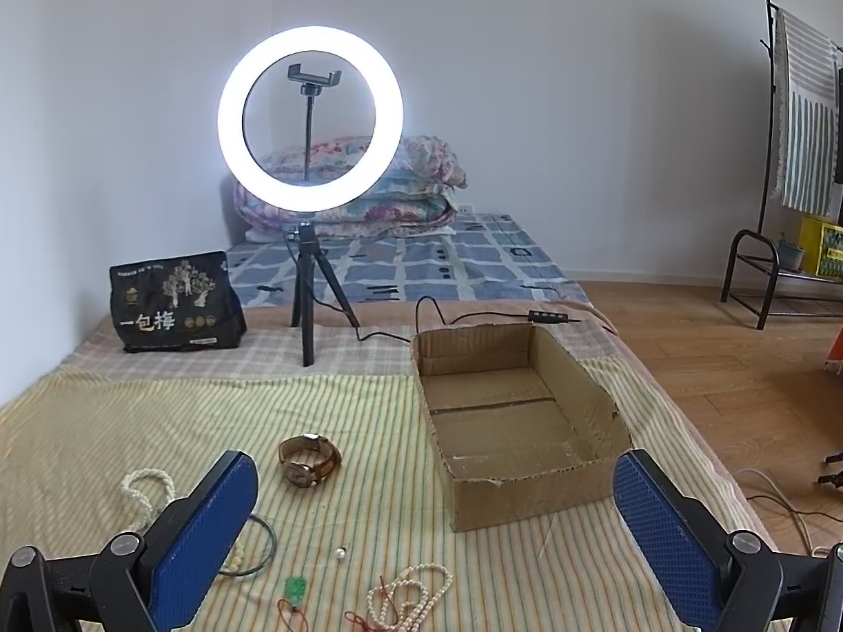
what move in the camera's directions, left/right, up/down and forward/back, gets the black bag at <177, 302> to where the cardboard box at <530, 436> is? I need it in millimeters. A rough figure will do.
Answer:
509 to the right, then 155 down, then 156 back
If the black bag at <177, 302> were pushed to the brown-strapped watch, would it move closer to the viewer or farther from the viewer?
Answer:
closer
Which way must the brown-strapped watch move to reach the cardboard box at <530, 436>, left or right?
Answer:
right
Picture-wise, does getting the brown-strapped watch to the black bag at <177, 302> require moving it down or up?
Answer:
up
Is the cardboard box at <530, 436> too wide to fit between the fingers when they open to 400 mm?
Answer:
no
